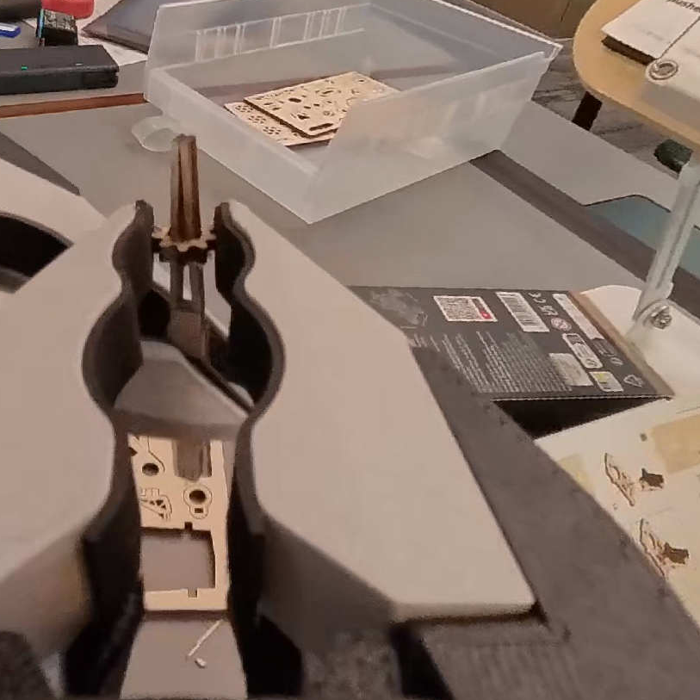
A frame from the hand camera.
Given the surface at column 28, row 406 and the thin wooden strip at column 183, row 176, return the one closer to the camera.
[A] the surface at column 28, row 406 [B] the thin wooden strip at column 183, row 176
A
In this picture, how far from the camera is the surface at column 406, row 518?
[A] 188 millimeters [B] 120 millimeters [C] 49 millimeters [D] 77 millimeters
D
Which one's nearer, the surface at column 9, row 492 or the small toothed gear at column 182, row 241?
[A] the surface at column 9, row 492 [B] the small toothed gear at column 182, row 241
A
Quick one: depth of the surface at column 455, row 323?
[A] 1856 millimeters [B] 429 millimeters [C] 206 millimeters [D] 892 millimeters
B
Tell me how far into the scene the surface at column 584, row 508 sits, measured from the camera.
[A] 143 millimeters [B] 82 millimeters [C] 48 millimeters [D] 28 millimeters
B
